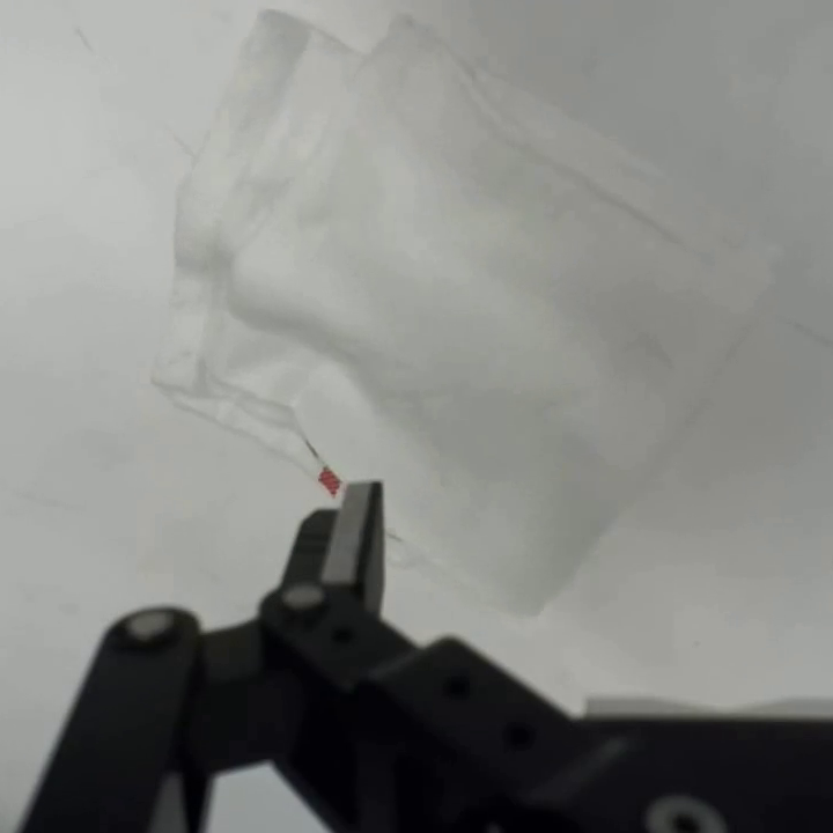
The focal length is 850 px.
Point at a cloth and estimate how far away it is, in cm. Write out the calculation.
Pixel: (458, 316)
Edges: (202, 151), (669, 447)
Span in pixels = √((669 - 202)² + (447 - 151)²) = 553 px
Physical span ≈ 19.0 cm
Distance from the camera = focal length × physical span / span in pixels = 850 × 19.0 / 553 = 29.2 cm
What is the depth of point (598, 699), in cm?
33.6
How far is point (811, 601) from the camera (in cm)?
31.8
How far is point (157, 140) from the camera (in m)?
0.283
